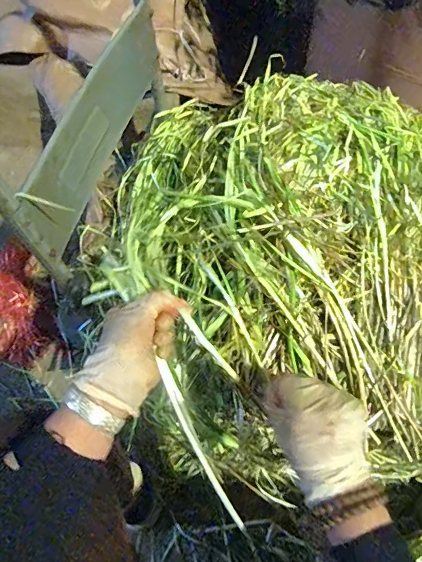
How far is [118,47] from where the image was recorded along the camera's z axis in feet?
2.207

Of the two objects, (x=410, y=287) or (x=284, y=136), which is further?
(x=284, y=136)

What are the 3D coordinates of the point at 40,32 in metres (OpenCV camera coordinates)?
(-0.424, -0.622, 1.014)

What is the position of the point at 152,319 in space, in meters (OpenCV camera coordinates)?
(-0.061, 0.040, 0.434)

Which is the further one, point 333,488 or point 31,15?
point 31,15

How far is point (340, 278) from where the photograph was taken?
579 millimetres

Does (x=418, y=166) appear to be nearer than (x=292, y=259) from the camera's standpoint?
No

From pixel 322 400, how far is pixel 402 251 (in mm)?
315

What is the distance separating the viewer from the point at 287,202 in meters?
0.575

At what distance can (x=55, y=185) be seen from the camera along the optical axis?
0.585m

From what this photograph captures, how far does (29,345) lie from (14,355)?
0.128 feet

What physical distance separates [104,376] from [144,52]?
0.629 metres

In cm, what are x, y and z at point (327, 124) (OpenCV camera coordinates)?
(19.8, -26.4, 67.6)

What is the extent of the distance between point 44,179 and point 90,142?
135 mm

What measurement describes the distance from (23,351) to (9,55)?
740 mm

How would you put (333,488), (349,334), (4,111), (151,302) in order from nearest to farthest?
(333,488) → (151,302) → (349,334) → (4,111)

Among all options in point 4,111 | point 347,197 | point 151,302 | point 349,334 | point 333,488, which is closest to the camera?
point 333,488

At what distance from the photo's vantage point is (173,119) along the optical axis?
0.931 m

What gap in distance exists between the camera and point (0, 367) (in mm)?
933

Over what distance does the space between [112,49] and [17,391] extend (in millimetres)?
727

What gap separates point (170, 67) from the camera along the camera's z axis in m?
1.036

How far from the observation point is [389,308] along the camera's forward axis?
573 millimetres

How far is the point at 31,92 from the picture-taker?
3.523ft
